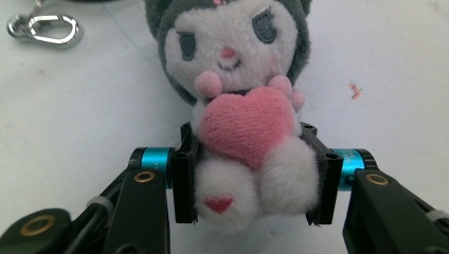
Question: Is the width of the pink heart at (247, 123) over 1.4 cm?
a: No
b: Yes
Answer: b

Question: I need the pink heart at the metal clip. Do I move it left or right in the picture?
a: left
b: right
Answer: a

Question: Going by the photo, to move the metal clip to where the plush toy is, would you go right or left?
a: left
b: right
Answer: b

Question: With the camera as the reference point, is the metal clip farther or closer than the plush toy?
a: farther
b: closer
Answer: a

Question: From the camera's viewpoint, does the metal clip sit closer or farther than the pink heart?
a: closer
b: farther
Answer: b

Question: For reaching the metal clip, does the pink heart go up or down in the picture?
a: down
b: up
Answer: b

Question: With the plush toy as the fixed target, is the pink heart moved down or up in the image?
a: down
b: up
Answer: b

